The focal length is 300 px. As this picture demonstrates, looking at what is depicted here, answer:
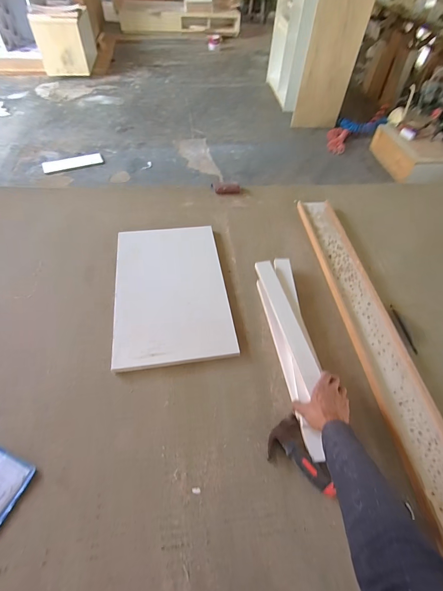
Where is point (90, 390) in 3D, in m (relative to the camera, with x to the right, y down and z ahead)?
(-0.294, 0.214, 0.685)

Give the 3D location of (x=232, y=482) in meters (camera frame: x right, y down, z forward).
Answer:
(0.021, 0.364, 0.593)

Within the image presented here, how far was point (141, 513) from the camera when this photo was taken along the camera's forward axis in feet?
1.838

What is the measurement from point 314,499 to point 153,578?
31.1 cm

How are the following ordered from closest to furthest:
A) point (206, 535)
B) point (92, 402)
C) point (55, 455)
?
point (206, 535) → point (55, 455) → point (92, 402)

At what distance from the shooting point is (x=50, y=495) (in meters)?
0.568

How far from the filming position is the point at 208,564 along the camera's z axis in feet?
1.694

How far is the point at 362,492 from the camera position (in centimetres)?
42.7

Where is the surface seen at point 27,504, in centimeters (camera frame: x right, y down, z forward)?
(-35.6, 38.2, 55.9)

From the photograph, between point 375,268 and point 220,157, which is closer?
point 375,268

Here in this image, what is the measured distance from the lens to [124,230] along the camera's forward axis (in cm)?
100.5

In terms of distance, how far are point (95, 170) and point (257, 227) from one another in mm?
1863

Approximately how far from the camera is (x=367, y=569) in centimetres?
36.0

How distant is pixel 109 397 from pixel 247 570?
0.411 meters

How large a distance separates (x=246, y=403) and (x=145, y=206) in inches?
29.98

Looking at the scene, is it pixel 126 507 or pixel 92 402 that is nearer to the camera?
pixel 126 507

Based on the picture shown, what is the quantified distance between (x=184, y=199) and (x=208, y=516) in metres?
0.946

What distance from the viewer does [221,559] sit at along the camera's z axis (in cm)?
52.1

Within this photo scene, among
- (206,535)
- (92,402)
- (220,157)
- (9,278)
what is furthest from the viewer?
(220,157)

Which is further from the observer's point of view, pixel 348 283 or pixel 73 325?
pixel 348 283

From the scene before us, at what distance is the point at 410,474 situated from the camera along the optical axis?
1.976 feet

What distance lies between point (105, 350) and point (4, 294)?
34.0cm

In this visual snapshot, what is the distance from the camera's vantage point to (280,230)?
1058 millimetres
